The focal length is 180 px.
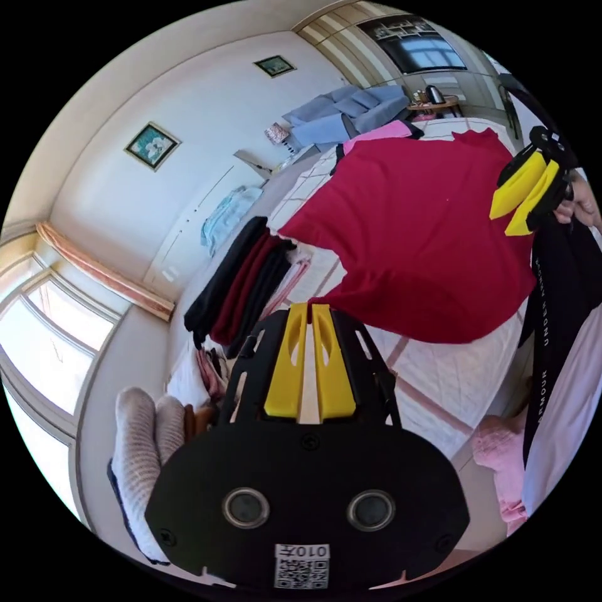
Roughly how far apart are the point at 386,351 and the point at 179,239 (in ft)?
7.632

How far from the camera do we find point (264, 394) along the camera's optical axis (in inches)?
2.66

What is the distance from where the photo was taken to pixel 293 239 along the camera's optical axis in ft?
1.780

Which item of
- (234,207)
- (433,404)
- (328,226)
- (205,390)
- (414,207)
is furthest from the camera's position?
(234,207)

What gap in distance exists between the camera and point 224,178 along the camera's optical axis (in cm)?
162.7

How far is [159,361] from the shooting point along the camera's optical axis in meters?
1.150

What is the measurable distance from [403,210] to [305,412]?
42.5 centimetres

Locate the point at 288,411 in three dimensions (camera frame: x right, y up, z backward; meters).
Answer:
(-0.005, -0.040, -0.061)

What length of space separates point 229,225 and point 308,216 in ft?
4.187

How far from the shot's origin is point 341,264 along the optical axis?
35.4 centimetres

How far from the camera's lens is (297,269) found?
422 millimetres

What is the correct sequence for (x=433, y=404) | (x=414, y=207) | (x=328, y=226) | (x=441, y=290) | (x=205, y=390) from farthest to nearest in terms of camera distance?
1. (x=328, y=226)
2. (x=205, y=390)
3. (x=414, y=207)
4. (x=441, y=290)
5. (x=433, y=404)

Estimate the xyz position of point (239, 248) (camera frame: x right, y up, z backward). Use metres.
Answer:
(-0.133, 0.123, -0.342)

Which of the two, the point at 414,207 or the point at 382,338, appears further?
the point at 414,207

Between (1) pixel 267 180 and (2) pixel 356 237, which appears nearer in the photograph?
(2) pixel 356 237

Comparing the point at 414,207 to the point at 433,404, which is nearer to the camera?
the point at 433,404

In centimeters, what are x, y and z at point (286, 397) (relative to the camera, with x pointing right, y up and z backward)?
(-0.7, -3.7, -6.6)

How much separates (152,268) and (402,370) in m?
2.512

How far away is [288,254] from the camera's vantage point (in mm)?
435

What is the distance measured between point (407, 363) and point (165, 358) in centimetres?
173.5

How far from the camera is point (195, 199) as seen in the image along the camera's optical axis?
63.06 inches

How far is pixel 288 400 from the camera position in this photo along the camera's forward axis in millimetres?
65

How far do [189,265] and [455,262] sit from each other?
2356 millimetres
